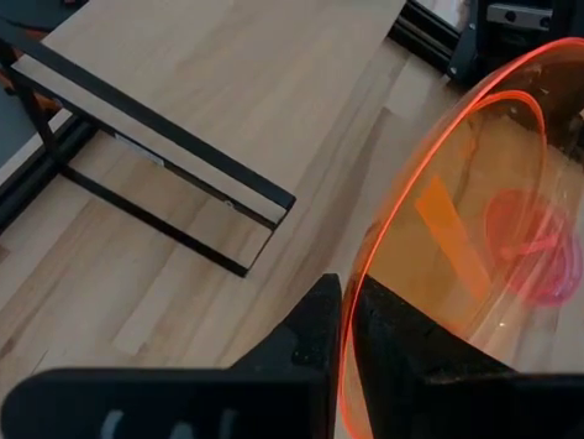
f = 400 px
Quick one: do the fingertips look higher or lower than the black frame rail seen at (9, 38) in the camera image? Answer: Lower.
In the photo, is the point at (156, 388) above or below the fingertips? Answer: Below.
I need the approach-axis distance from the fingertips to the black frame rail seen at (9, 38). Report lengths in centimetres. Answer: 14.6 cm.
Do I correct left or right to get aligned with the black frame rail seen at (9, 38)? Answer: Left.
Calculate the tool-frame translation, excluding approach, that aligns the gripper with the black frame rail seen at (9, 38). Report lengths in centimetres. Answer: Left 18.1 cm, then up 7.9 cm.
